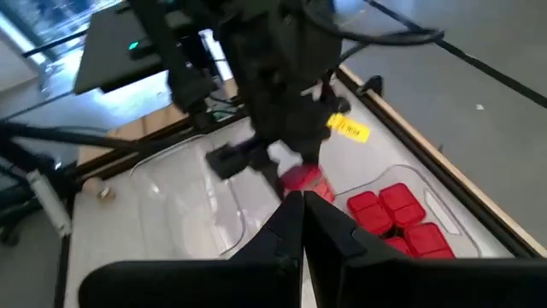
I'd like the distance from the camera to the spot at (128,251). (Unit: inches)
Maybe 22 in.
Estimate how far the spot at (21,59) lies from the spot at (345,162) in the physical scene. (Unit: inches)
They're about 146 in apart.
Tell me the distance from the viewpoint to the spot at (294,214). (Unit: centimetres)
Depth: 8 cm.
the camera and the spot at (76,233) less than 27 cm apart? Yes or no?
no
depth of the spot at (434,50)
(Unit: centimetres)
Somewhere near 203 cm.
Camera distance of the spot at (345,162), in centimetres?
58 cm from the camera.
